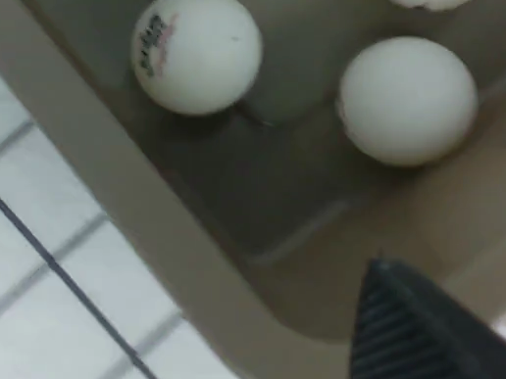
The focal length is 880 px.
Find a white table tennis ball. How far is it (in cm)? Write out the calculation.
Pixel: (197, 34)
Opposite edges: (133, 35), (259, 66)
Span in the image = sqrt((259 - 133)^2 + (66 - 35)^2) = 130 px
Real span: about 3.9 cm
Distance from the camera = focal length * real span / span in the image = 880 * 3.9 / 130 = 26.4 cm
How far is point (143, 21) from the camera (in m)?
0.268
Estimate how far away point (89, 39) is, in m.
0.290
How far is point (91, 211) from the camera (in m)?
0.278
